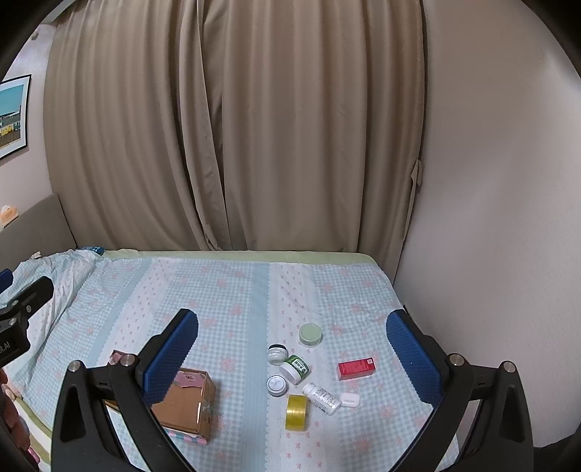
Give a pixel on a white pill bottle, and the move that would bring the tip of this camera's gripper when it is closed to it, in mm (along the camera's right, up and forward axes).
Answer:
(322, 398), offset (79, -344, 338)

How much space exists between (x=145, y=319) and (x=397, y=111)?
1.32m

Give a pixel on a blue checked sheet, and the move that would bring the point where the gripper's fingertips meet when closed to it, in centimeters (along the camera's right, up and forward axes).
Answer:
[236, 291], offset (-21.0, -12.9, 69.7)

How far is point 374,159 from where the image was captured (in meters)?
0.88

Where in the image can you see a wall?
(490,254)

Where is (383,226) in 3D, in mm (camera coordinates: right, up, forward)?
(469, 110, 1063)

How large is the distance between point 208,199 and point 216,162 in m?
0.18

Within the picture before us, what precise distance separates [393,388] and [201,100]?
1222 mm

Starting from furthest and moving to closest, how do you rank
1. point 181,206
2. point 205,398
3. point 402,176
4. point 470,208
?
point 181,206 → point 402,176 → point 470,208 → point 205,398

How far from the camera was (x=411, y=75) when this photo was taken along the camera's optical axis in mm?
631

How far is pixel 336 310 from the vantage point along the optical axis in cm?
75.8

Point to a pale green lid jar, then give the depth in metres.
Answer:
[311, 334], 0.634 metres

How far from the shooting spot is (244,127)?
2.676 feet

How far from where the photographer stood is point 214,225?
3.489 feet

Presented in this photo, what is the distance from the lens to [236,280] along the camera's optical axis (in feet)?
2.87

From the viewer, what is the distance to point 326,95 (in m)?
0.71

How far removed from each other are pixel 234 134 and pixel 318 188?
42.6cm

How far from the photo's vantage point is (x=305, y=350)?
2.050 feet

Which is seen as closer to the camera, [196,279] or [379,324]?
[379,324]

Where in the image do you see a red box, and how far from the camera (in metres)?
[357, 369], 0.525 metres

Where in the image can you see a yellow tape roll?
(297, 412)

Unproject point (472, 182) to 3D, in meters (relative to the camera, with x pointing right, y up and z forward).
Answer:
(0.600, 0.216, 0.532)

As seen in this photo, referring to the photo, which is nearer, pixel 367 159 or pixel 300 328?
pixel 300 328
